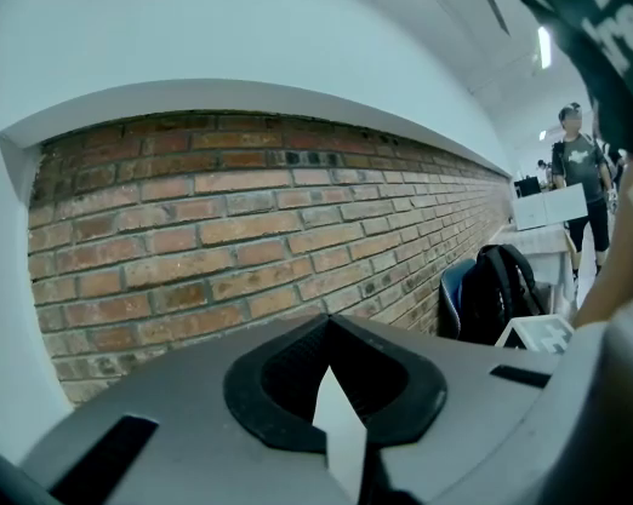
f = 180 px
[request] Which sits in front relative to the camera, the spot at pixel (214, 194) or the spot at pixel (412, 248)?
[reply] The spot at pixel (214, 194)
[request] From the spot at pixel (295, 85), how far is the spot at pixel (189, 298)?
[reply] 51.8 cm
[request] Estimate the true distance between the spot at pixel (412, 248) and the spot at pixel (418, 171).
[reply] 40.1 cm
